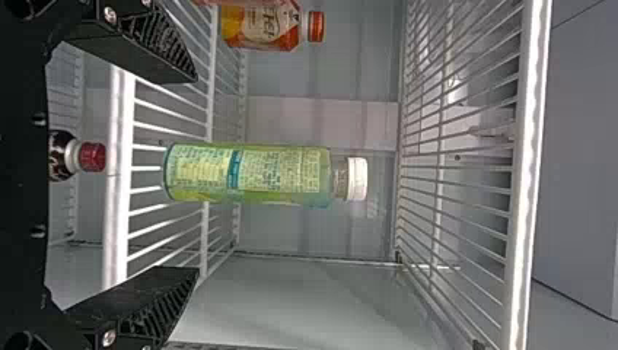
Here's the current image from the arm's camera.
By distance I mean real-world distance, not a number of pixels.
Input: I'm wondering how far the spot at pixel <351, 250> is from the spot at pixel <365, 266>.
Output: approx 68 mm
Input: Which would the camera see as farther away: the spot at pixel <207, 148> or the spot at pixel <365, 266>?
Output: It would be the spot at pixel <365, 266>.
Input: What is the distance between the camera and the spot at pixel <351, 250>?
Output: I'd say 578 mm.
Input: Work out how far the spot at pixel <331, 320> is from the spot at pixel <595, 139>.
Output: My estimate is 384 mm.
Input: What's the depth of the spot at pixel <331, 320> in this frame?
Output: Roughly 326 mm.
